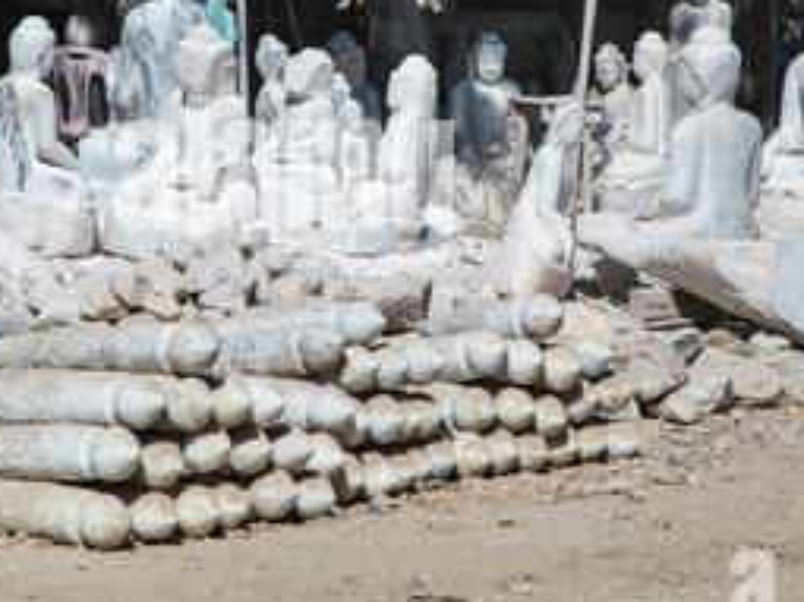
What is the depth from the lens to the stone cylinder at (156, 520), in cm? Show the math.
Edge pixels: (153, 491), (153, 542)
Real span across the view ≈ 17.3 cm
Span in the image = 542 − 491 = 51 px
Focal length ≈ 2410 px
Depth = focal length × real span ÷ span in the image = 2410 × 17.3 ÷ 51 = 817.5 cm
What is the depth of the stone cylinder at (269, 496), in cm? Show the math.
Edge pixels: (275, 470), (274, 521)
Real span across the view ≈ 18.2 cm
Span in the image = √((275 − 274)² + (521 − 470)²) = 51 px
Depth = focal length × real span ÷ span in the image = 2410 × 18.2 ÷ 51 = 860.0 cm
